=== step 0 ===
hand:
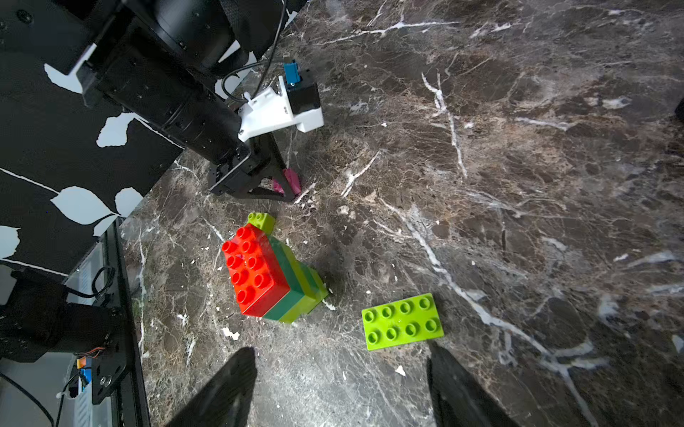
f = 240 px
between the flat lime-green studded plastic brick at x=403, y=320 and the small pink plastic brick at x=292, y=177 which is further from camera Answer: The small pink plastic brick
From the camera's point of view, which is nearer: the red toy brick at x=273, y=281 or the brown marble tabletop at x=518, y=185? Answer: The red toy brick
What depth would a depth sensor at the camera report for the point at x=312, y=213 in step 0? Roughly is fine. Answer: 12 inches
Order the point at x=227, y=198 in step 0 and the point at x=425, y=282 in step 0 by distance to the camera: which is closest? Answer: The point at x=425, y=282 in step 0
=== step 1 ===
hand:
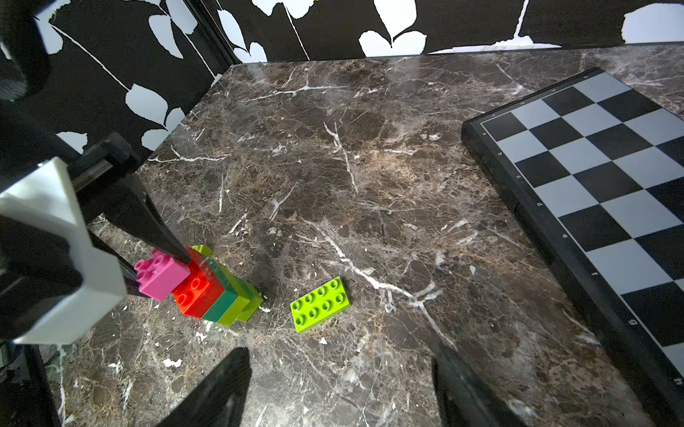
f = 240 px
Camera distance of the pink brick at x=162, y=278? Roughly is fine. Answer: 8 inches
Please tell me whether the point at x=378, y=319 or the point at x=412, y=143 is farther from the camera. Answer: The point at x=412, y=143
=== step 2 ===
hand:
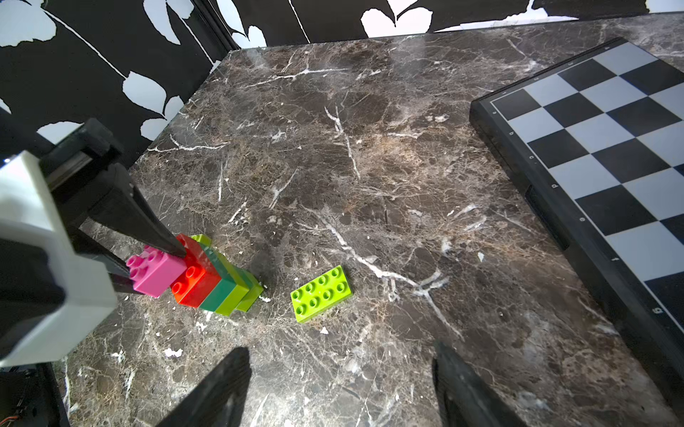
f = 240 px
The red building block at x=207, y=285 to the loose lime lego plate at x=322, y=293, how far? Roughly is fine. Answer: 4 inches
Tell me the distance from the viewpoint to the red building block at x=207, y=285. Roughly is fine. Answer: 8 inches
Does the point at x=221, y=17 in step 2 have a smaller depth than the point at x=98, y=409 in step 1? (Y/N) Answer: N
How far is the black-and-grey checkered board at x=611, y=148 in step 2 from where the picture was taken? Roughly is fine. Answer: 8 inches
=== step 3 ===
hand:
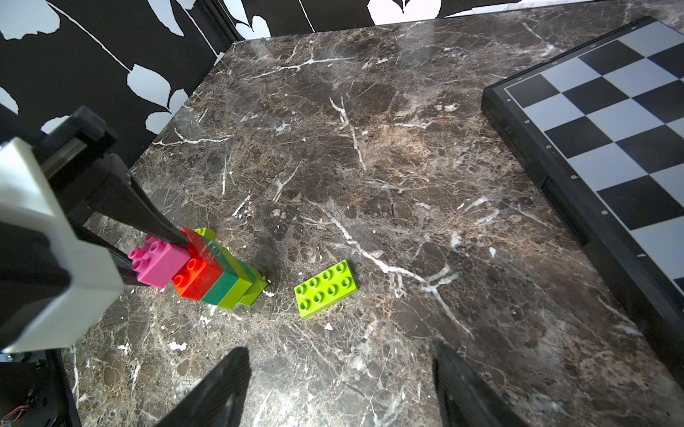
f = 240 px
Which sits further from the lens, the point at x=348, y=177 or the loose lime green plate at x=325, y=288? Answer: The point at x=348, y=177
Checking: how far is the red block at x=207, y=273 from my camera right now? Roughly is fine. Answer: 8 inches
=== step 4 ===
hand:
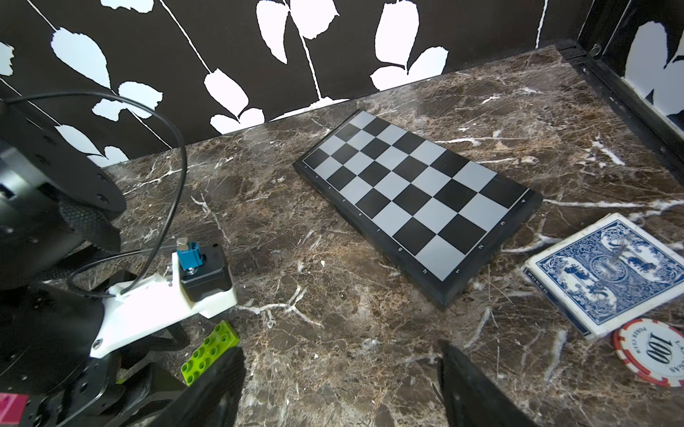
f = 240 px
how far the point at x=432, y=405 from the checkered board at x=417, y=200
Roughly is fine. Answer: 7 inches
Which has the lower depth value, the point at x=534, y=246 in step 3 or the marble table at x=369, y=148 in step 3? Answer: The point at x=534, y=246 in step 3
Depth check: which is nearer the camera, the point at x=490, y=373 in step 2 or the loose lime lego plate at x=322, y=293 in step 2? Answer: The point at x=490, y=373 in step 2
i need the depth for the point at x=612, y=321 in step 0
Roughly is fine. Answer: 6 inches
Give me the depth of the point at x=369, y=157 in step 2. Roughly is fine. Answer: 13 inches
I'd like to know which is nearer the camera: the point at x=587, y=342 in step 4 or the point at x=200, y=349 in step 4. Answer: The point at x=587, y=342 in step 4
